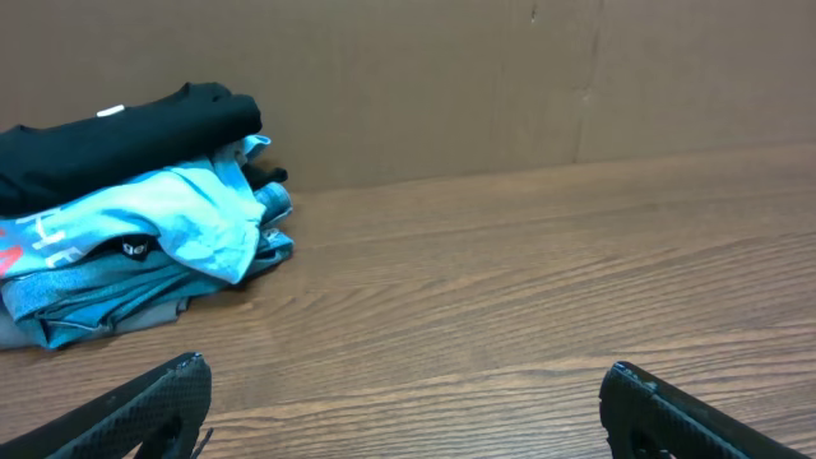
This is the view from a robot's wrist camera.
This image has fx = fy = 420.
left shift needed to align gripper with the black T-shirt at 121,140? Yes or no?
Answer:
Yes.
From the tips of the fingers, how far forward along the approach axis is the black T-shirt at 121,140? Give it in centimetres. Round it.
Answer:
28 centimetres.
